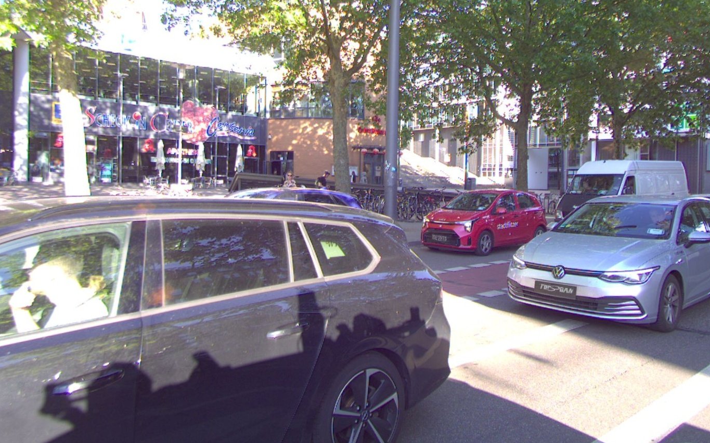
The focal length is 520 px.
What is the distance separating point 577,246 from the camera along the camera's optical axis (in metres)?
6.04

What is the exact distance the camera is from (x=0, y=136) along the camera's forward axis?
33422 millimetres

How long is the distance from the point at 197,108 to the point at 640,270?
40686 millimetres

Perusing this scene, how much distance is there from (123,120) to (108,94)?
2090 millimetres

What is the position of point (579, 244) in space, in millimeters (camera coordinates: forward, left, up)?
(6112, -2615, -247)

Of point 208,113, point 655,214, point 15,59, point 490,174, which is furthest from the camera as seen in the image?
point 490,174

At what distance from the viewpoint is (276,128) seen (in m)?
45.5

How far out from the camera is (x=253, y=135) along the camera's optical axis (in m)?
45.3

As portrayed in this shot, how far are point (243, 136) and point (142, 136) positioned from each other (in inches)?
342

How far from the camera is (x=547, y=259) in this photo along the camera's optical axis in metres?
6.07

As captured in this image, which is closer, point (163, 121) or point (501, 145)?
point (163, 121)

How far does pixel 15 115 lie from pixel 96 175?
6638 mm

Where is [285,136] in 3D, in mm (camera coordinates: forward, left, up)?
(45167, 6113, 7264)

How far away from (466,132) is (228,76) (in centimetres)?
2171

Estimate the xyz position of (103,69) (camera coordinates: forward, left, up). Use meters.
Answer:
(44.52, 22.34, 12.96)

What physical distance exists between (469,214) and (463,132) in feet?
71.4

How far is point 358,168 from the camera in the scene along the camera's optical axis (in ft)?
148

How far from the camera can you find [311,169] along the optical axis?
44870 millimetres

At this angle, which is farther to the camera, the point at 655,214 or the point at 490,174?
the point at 490,174

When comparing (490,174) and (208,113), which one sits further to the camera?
(490,174)

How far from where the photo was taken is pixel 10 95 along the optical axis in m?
33.6

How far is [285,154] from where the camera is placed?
4871 cm

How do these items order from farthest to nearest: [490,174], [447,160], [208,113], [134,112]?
[447,160] > [490,174] > [208,113] > [134,112]
